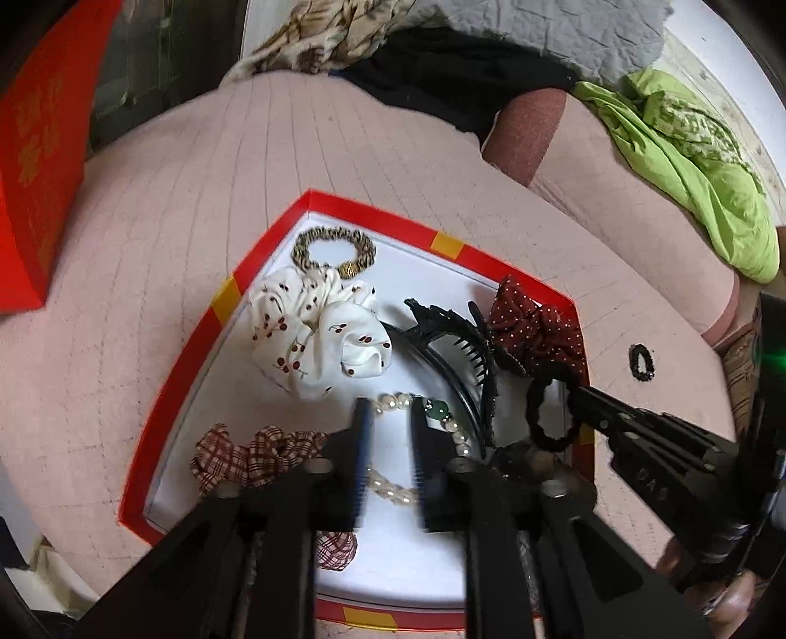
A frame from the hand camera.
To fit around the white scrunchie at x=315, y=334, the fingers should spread 2.6 inches.
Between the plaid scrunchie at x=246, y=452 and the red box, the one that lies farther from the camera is the red box.
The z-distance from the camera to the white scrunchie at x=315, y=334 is 5.5 inches.
